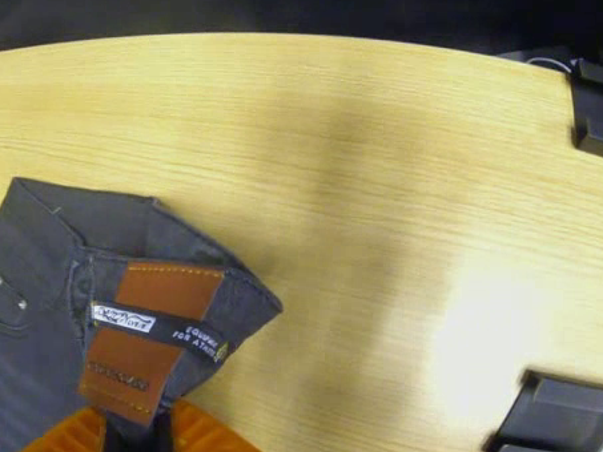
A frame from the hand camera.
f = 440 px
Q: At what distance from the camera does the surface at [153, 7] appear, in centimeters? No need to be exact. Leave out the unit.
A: 64
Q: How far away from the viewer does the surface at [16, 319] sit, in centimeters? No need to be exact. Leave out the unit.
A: 26
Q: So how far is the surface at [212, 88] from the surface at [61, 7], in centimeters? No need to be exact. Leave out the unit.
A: 47
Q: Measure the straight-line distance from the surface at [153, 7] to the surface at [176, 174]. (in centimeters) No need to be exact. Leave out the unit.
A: 57
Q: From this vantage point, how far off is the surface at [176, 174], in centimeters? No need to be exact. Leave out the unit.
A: 27
